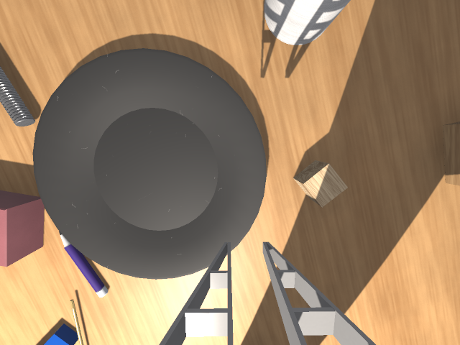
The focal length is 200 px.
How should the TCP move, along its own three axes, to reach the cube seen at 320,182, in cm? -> 7.9 centimeters right, then 1.8 centimeters up, then 8.4 centimeters forward
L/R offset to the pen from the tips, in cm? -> 17.5 centimeters left
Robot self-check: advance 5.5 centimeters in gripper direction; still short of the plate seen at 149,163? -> Yes
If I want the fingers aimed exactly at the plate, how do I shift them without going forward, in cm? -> 9.6 centimeters left, then 3.3 centimeters up
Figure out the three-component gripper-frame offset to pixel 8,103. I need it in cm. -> 22.1 centimeters left, then 9.3 centimeters up, then 10.0 centimeters forward
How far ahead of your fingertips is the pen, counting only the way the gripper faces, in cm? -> 10.8 centimeters
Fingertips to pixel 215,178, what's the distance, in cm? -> 11.5 centimeters
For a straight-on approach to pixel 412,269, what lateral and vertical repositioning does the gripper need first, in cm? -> 21.2 centimeters right, then 9.5 centimeters down
